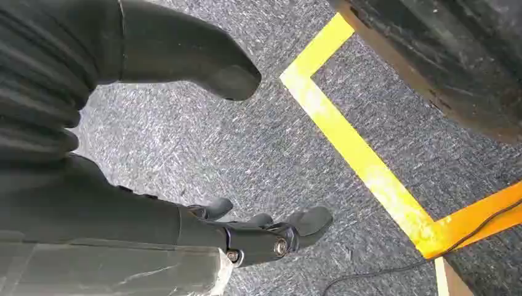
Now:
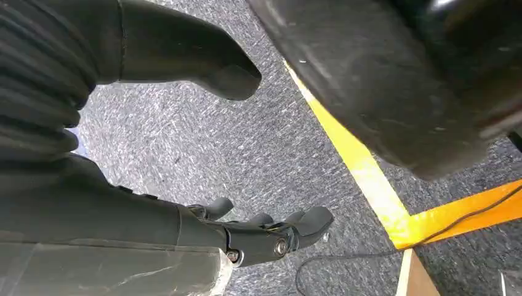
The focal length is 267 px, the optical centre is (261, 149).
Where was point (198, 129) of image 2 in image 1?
[202, 158]
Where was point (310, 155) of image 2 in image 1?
[321, 171]
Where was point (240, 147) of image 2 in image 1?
[248, 172]
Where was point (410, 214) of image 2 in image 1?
[434, 220]
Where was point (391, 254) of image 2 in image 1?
[421, 265]
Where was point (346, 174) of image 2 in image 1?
[361, 186]
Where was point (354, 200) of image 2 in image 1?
[373, 212]
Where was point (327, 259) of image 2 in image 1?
[353, 279]
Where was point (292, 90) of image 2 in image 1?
[294, 109]
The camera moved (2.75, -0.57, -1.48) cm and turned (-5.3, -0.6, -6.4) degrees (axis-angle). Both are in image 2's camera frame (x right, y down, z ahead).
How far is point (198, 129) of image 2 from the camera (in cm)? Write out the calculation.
Match in image 1: (202, 158)
Lens distortion: small
Without the rotation = (202, 158) rotated by (5.3, 0.6, 6.4) degrees = (206, 127)
Shift in x = 206 - 198 = 8 px, too small to triangulate
Estimated depth ≈ 89.2 cm
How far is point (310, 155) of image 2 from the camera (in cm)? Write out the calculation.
Match in image 1: (321, 171)
Lens distortion: small
Without the rotation = (321, 171) rotated by (5.3, 0.6, 6.4) degrees = (322, 153)
Shift in x = 322 - 310 = 12 px
Pixels from centre = 322 - 261 = 61 px
Depth = (focal length × move right - pixels from centre × move ahead) / shift = (267 × 2.75 - 61 × (-1.48)) / 12 = (734.25 - (-90.28)) / 12 = 824.53 / 12 = 68.7 cm
